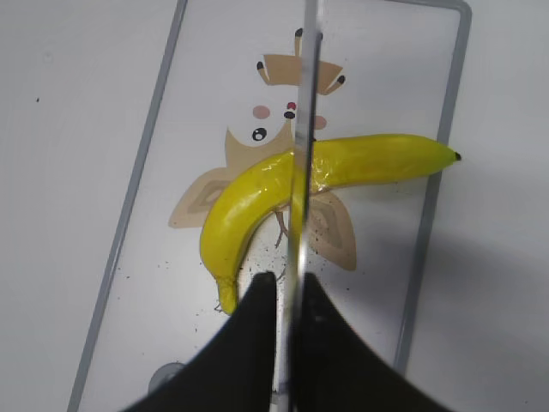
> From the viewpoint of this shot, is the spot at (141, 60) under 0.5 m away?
yes
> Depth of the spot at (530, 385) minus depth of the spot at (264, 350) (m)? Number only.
0.20
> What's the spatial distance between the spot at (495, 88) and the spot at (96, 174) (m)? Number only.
0.31
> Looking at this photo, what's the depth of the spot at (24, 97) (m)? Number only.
0.35
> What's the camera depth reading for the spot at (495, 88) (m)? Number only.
0.30
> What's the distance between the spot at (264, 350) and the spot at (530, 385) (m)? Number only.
0.28
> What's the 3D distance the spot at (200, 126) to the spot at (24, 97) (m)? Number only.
0.16
